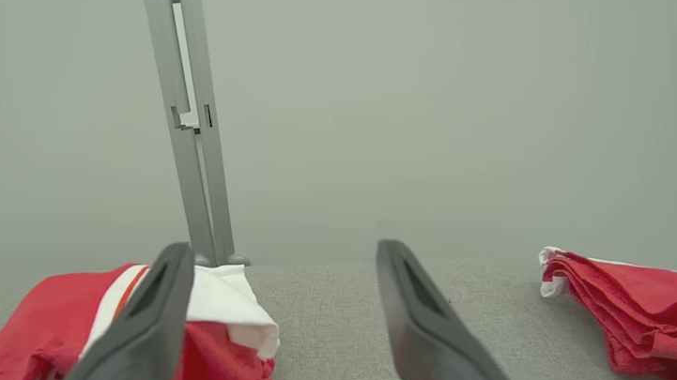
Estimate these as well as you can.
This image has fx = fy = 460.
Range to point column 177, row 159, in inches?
28.8 inches.
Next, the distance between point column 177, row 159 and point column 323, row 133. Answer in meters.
0.239 meters.
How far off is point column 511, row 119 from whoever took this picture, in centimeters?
73.0 centimeters.
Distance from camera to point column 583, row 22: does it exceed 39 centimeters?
Yes.
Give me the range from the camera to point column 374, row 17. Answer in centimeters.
67.4 centimeters.
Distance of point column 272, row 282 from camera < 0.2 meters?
No.
